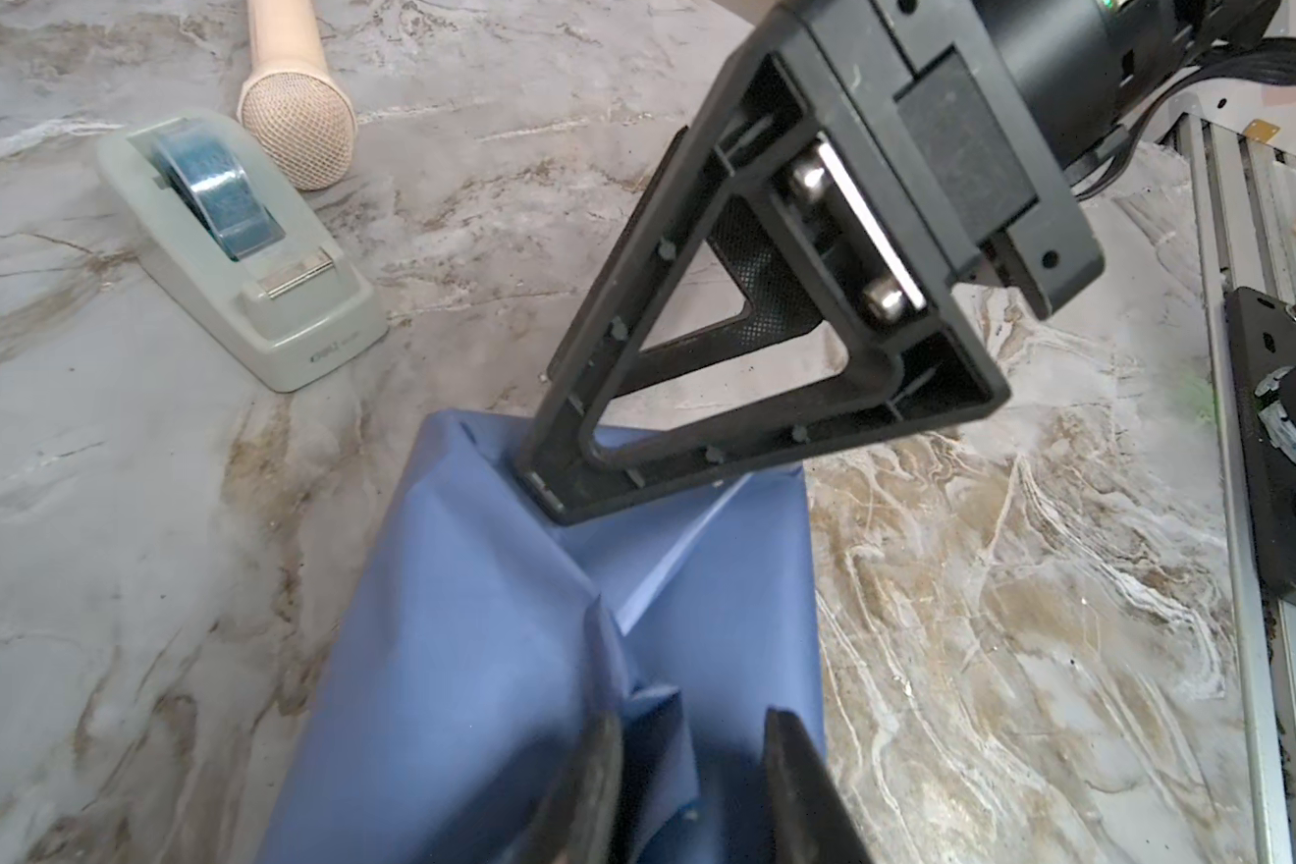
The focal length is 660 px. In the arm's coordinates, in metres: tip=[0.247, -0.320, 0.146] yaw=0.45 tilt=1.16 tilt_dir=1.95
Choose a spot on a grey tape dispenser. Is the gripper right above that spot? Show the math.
Grey tape dispenser: pixel (245, 248)
Going straight down, the gripper lands at: (690, 764)
Gap right in the image: about -0.161 m
Gap up in the image: about 0.182 m
Image right, in the arm's axes = (cos(yaw), sin(yaw)) = (cos(0.45), sin(0.45)) = (0.900, 0.435)
Image up, in the arm's axes = (-sin(yaw), cos(yaw)) = (-0.435, 0.900)
Move = gap right * image right + gap up * image up = -0.161 * (0.900, 0.435) + 0.182 * (-0.435, 0.900) = (-0.224, 0.094) m
Goal = tip + move = (0.247, -0.320) + (-0.224, 0.094) = (0.023, -0.226) m
Length of the move = sqrt((-0.224)^2 + 0.094^2) = 0.243 m
Lined up (within 0.02 m)? 0.243 >= 0.02, so no
